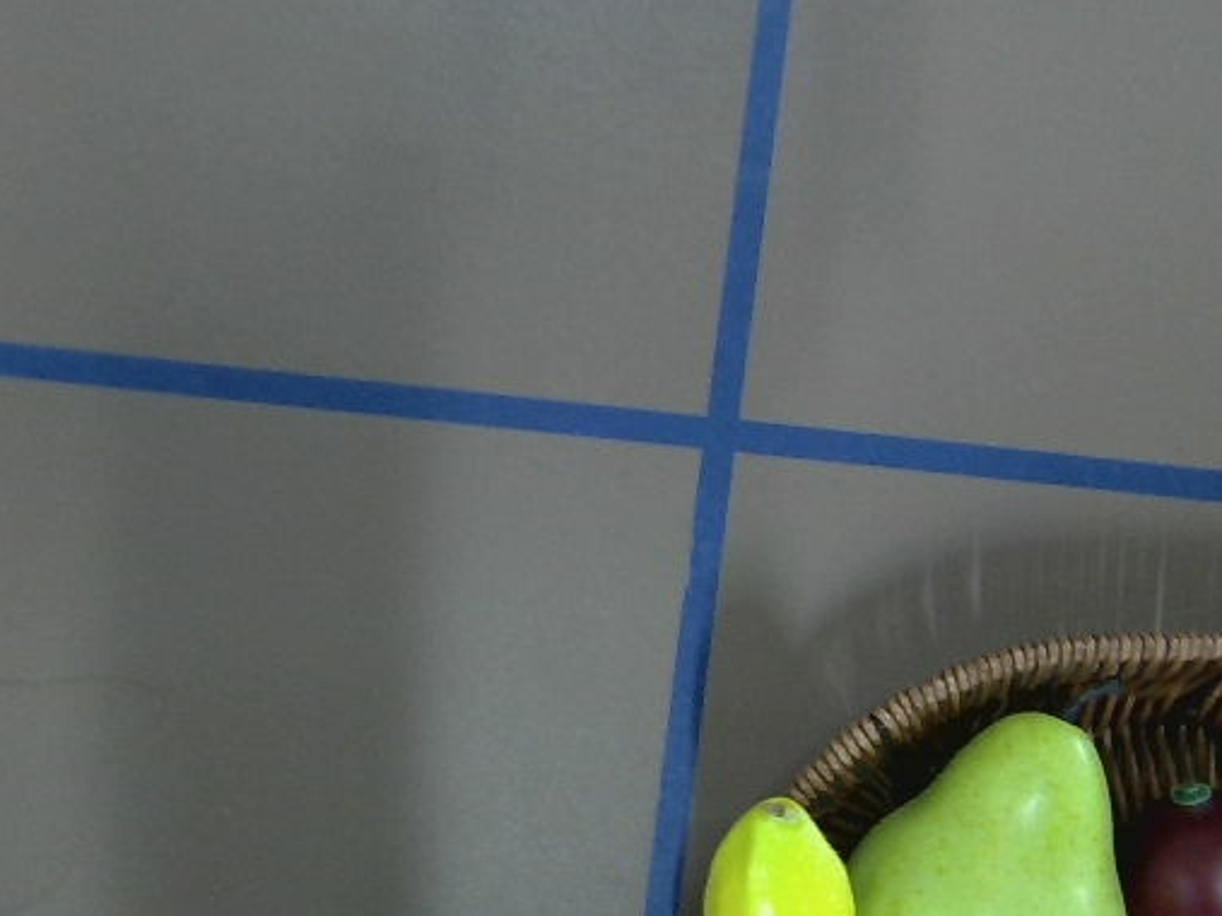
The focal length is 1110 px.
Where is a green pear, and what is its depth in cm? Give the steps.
Location: (996, 852)
Edges: (878, 824), (1112, 824)
Apparent span = 1112 - 878 = 234 px
Actual span: about 5.9 cm
Depth = focal length * actual span / apparent span = 1110 * 5.9 / 234 = 28.0 cm
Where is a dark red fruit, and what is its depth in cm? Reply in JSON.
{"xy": [1218, 866], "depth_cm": 28.8}
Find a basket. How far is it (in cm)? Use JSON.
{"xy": [1179, 707], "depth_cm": 32.4}
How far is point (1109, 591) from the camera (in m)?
0.34
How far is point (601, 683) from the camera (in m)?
0.33
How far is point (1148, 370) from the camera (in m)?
0.34
